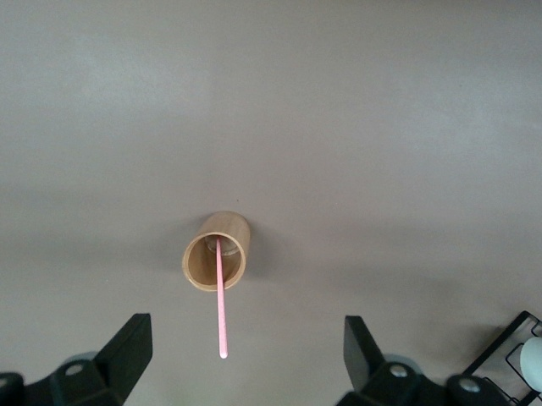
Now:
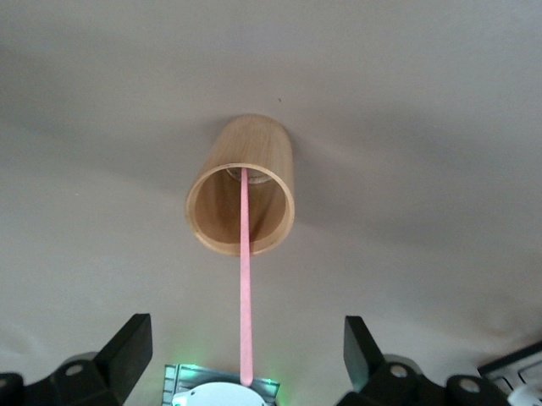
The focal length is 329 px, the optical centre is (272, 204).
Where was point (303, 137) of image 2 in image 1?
[256, 221]
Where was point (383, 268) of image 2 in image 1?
[332, 309]
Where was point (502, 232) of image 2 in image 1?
[406, 268]
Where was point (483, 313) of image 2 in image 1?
[421, 339]
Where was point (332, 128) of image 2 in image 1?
[272, 212]
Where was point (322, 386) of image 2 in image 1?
out of view
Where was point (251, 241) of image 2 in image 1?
[224, 278]
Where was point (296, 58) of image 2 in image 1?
[244, 175]
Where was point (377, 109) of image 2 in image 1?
[297, 198]
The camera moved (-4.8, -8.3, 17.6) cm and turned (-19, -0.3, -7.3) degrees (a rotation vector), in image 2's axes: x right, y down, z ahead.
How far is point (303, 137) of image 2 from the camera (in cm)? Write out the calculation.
Match in image 1: (256, 221)
Lens distortion: small
Corrected for the turn = (256, 221) rotated by (19, 0.3, 7.3) degrees = (262, 108)
Parallax in x = 262 - 303 = -41 px
Pixels from centre = 262 - 272 = -10 px
Depth = (focal length * move right - pixels from centre * move ahead) / parallax = (329 * (-4.8) - (-10) * 17.6) / (-41) = (-1579.2 - (-176)) / (-41) = -1403.2 / (-41) = 34.2 cm
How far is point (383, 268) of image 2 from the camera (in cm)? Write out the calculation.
Match in image 1: (332, 309)
Lens distortion: small
Corrected for the turn = (332, 309) rotated by (19, 0.3, 7.3) degrees = (324, 203)
Parallax in y = 203 - 268 = -65 px
Pixels from centre = 203 - 204 = -1 px
Depth = (focal length * move down - pixels from centre * move ahead) / parallax = (329 * (-8.3) - (-1) * 17.6) / (-65) = (-2730.7 - (-17.6)) / (-65) = -2713.1 / (-65) = 41.7 cm
